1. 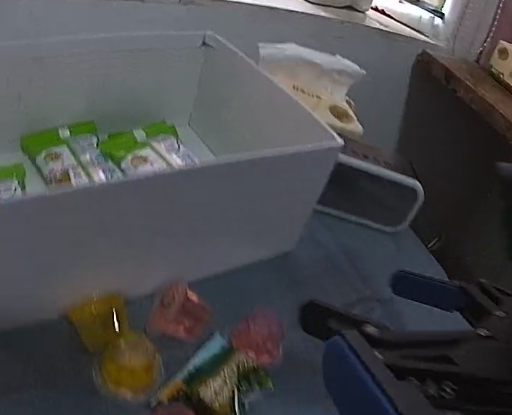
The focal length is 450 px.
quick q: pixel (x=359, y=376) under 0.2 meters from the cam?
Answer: Yes.
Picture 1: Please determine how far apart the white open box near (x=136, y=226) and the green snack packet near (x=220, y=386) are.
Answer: Roughly 0.109 meters.
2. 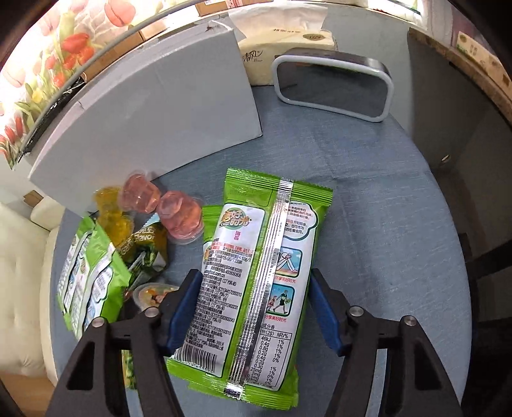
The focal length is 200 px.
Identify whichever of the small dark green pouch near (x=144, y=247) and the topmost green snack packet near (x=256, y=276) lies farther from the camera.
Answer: The small dark green pouch.
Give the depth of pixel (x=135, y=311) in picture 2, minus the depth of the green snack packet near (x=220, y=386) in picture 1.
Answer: -0.110 meters.
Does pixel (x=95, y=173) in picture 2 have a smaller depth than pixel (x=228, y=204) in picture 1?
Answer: Yes.
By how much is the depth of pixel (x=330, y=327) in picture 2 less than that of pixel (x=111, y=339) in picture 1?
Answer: 0.189 meters.
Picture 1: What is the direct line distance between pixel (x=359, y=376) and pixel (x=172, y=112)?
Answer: Roughly 0.420 meters.
